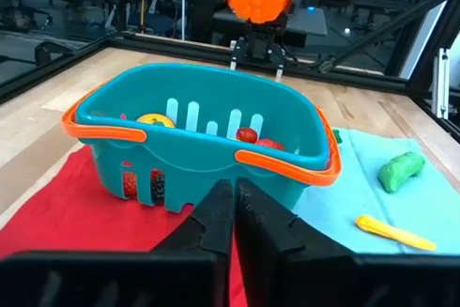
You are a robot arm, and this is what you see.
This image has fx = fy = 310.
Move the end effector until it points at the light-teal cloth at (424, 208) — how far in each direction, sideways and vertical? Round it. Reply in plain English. To point right at the light-teal cloth at (424, 208), I need to shift 24 cm right and 13 cm down.
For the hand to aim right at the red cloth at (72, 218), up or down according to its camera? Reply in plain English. Per the wrist feed, pointing the jaws at the red cloth at (72, 218) needs a move down.
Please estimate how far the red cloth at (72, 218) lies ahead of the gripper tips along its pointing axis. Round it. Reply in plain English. Along the gripper's pointing direction, the red cloth at (72, 218) lies ahead of the fingertips by 14 cm.
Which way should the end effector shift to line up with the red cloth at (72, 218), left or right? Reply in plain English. Relative to the gripper, the red cloth at (72, 218) is on the left.
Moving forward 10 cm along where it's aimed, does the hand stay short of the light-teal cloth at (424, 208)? Yes.
